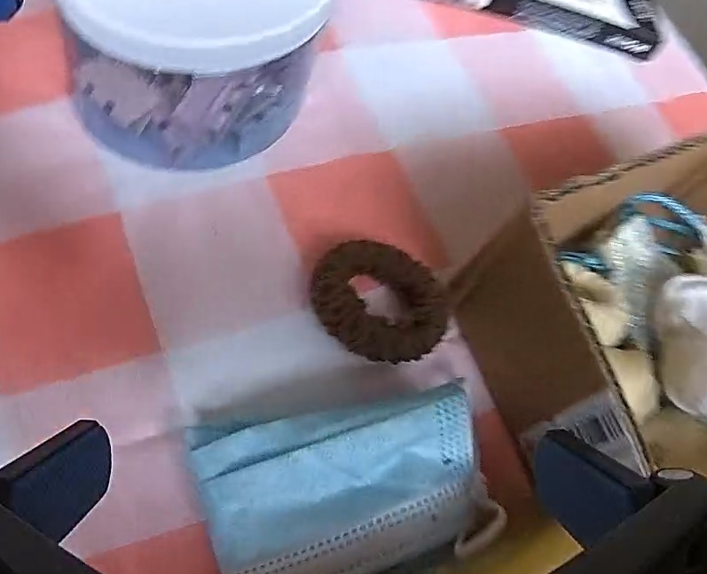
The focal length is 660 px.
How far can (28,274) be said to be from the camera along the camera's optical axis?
0.205 meters

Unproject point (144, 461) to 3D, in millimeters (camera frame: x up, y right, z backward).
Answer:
(-54, -64, -192)

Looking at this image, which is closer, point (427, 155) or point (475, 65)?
point (427, 155)

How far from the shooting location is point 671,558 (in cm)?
6.8

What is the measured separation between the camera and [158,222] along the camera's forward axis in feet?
0.745

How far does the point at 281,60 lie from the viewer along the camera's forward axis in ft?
0.660

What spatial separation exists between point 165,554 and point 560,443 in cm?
12.6

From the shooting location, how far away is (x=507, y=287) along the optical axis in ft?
0.660

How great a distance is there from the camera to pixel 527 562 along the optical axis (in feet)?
0.500

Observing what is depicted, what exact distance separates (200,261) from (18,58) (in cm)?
12.2

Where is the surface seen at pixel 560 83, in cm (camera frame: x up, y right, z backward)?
(10.3, 10.6, -31.5)

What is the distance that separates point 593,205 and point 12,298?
19.8 centimetres

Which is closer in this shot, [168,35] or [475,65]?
[168,35]

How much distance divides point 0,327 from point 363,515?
0.426 feet

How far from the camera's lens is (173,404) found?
7.95 inches

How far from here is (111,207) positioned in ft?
0.735

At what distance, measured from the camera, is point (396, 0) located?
30.7 cm

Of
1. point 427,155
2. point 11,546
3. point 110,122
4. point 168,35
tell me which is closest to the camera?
point 11,546

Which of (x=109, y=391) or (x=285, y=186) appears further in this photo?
(x=285, y=186)

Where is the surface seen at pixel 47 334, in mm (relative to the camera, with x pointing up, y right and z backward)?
(-16, -100, -199)

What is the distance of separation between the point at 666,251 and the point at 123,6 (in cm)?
21.7

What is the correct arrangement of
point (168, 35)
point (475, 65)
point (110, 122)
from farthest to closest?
point (475, 65) → point (110, 122) → point (168, 35)

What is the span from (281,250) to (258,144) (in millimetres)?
43
